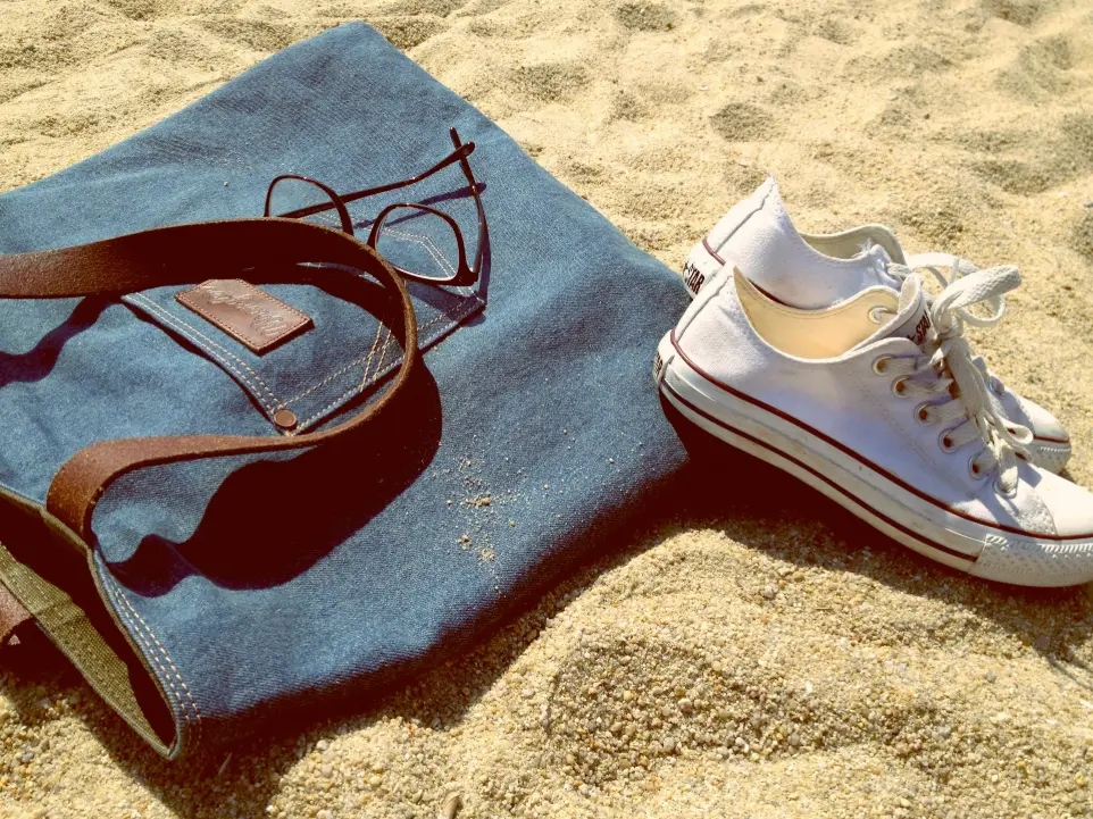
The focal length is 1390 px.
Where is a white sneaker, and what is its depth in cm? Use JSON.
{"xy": [840, 282], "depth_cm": 84.9}
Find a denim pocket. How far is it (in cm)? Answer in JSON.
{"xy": [310, 352], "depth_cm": 77.7}
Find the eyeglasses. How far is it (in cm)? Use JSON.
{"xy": [397, 222], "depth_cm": 87.5}
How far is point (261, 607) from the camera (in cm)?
70.5
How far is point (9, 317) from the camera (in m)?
0.82
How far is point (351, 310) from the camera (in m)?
0.80
